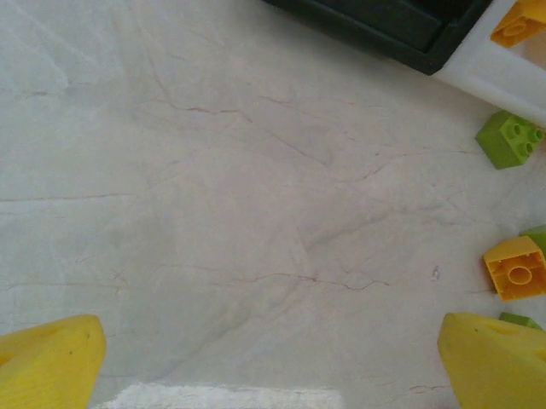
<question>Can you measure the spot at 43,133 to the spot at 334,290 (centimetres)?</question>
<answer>around 16.9 centimetres</answer>
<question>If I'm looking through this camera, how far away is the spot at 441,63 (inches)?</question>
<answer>around 7.6 inches</answer>
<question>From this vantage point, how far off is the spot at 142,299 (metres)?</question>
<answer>around 0.158 metres</answer>
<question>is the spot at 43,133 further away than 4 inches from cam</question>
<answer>yes</answer>
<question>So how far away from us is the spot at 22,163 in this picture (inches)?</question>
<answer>around 5.8 inches</answer>
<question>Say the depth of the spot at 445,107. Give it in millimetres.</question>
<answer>around 238 millimetres</answer>
